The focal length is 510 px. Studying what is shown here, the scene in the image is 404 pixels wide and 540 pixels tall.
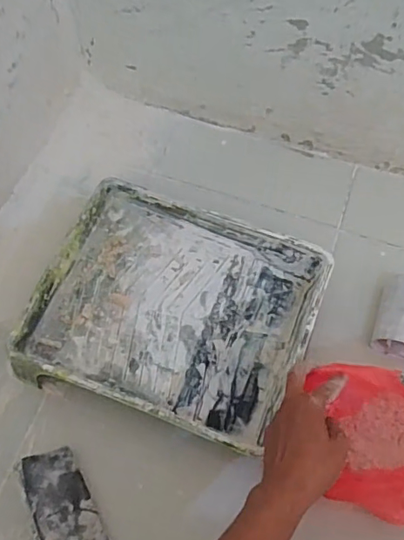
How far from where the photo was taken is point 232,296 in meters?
0.708

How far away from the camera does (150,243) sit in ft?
2.359

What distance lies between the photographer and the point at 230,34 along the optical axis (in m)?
0.719

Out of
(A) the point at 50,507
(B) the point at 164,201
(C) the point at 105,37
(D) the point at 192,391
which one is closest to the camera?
(A) the point at 50,507

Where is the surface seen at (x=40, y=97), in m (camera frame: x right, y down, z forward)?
(-0.240, -0.256, 0.777)

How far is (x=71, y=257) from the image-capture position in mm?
697

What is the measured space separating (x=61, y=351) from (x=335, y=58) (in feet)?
1.750

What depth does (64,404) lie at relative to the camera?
66.0cm

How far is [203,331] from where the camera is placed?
67.8 cm

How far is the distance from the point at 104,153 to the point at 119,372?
0.367 metres

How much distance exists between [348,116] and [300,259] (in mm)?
239

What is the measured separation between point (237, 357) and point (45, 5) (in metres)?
0.555

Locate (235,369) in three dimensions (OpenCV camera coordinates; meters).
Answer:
(0.044, 0.132, 0.674)

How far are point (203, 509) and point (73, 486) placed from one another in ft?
0.506

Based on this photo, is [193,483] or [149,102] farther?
[149,102]

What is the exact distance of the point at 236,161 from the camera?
83.7cm

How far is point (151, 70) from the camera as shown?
82.1 cm

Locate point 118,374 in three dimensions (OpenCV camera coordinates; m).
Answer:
(-0.104, 0.131, 0.643)

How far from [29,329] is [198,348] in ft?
0.705

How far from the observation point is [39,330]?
0.659 meters

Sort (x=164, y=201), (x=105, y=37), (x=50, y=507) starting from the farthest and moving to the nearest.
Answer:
1. (x=105, y=37)
2. (x=164, y=201)
3. (x=50, y=507)

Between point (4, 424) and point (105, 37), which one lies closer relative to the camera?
point (4, 424)
